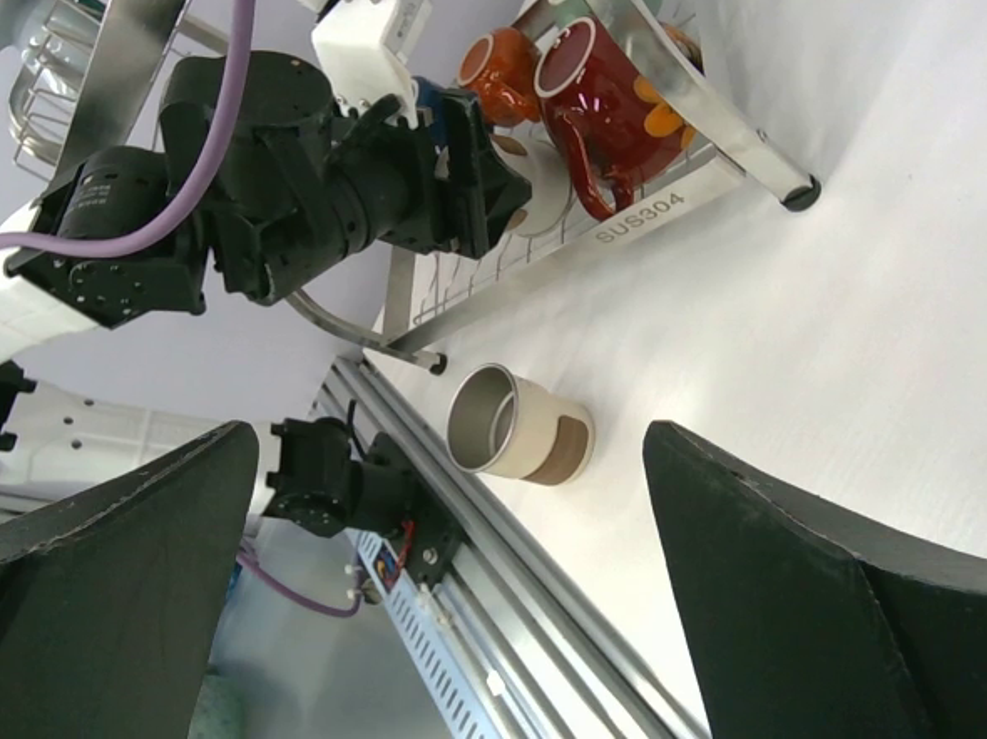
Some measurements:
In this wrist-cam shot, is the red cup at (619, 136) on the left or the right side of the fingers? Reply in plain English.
Measured against the claw, the red cup at (619, 136) lies right.

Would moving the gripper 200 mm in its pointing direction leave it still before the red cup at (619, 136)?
Yes.

